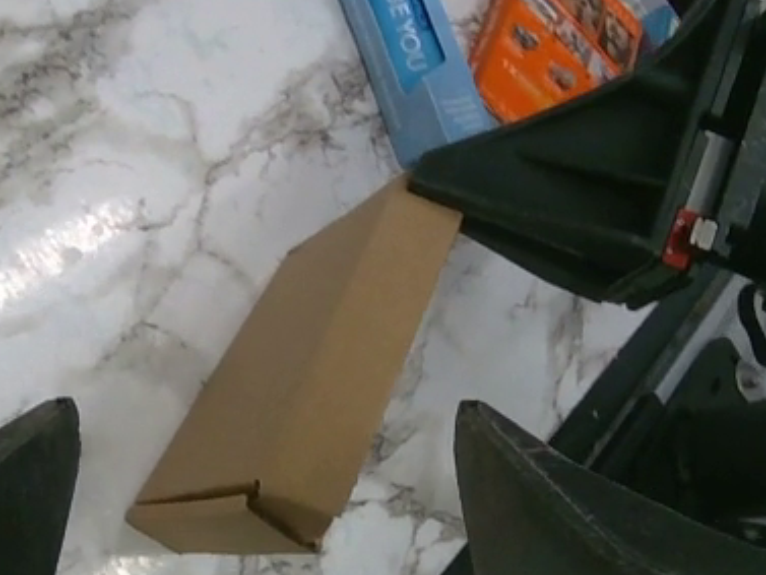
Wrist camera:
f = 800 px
Tell me how far the end effector's fingertips are from the box at <254, 478>. I need it in cm. Roughly is fine. Don't use digits. seven centimetres
